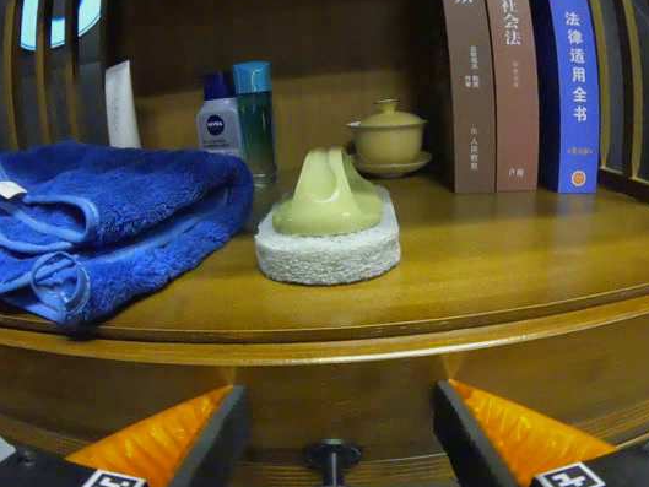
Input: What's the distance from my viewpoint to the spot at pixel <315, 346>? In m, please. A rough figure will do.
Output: 0.14
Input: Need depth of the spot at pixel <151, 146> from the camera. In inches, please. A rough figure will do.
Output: 18
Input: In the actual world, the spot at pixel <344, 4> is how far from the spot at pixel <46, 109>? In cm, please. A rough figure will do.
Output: 35
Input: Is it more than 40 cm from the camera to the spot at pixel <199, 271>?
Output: No.
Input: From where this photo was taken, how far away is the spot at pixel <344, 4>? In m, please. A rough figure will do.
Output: 0.39
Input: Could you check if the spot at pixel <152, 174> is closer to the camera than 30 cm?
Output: Yes.
